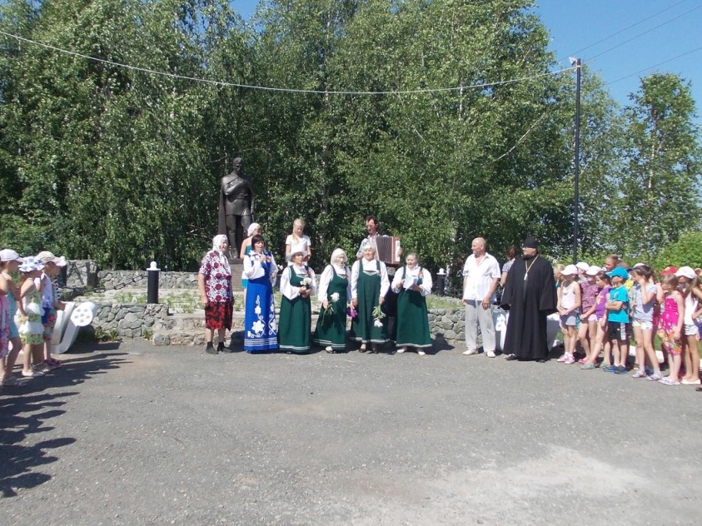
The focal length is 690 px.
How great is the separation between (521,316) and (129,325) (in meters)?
5.92

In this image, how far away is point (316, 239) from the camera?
25.5 meters

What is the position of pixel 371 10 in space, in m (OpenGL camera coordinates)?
(0.76, 9.25, -25.12)

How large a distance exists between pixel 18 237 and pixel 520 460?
17.4 m

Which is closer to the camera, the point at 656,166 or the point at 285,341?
the point at 285,341

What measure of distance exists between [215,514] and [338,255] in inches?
243

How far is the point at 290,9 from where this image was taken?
2544 cm

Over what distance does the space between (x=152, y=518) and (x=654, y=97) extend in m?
25.3

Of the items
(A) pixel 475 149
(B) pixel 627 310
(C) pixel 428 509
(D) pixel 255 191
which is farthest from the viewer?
(D) pixel 255 191

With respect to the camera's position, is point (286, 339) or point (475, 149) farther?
point (475, 149)

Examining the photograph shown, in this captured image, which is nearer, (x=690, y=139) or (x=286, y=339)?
(x=286, y=339)

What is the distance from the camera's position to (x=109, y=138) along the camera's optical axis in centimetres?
1942

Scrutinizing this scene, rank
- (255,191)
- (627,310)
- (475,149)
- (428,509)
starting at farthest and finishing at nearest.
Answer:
(255,191) > (475,149) > (627,310) > (428,509)

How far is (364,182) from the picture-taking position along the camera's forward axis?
2260 centimetres

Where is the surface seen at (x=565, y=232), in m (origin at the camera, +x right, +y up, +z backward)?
(8.50, 1.22, -27.71)

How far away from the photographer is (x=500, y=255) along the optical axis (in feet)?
82.9

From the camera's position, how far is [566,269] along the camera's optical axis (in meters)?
9.77

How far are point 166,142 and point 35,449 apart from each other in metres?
15.7

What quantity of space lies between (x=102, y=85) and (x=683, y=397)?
1855 centimetres

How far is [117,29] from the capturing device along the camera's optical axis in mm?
20328

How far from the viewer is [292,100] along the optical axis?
23.8 metres

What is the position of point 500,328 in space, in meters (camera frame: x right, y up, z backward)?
(2.28, -0.99, -10.65)

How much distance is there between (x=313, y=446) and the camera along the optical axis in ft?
18.1
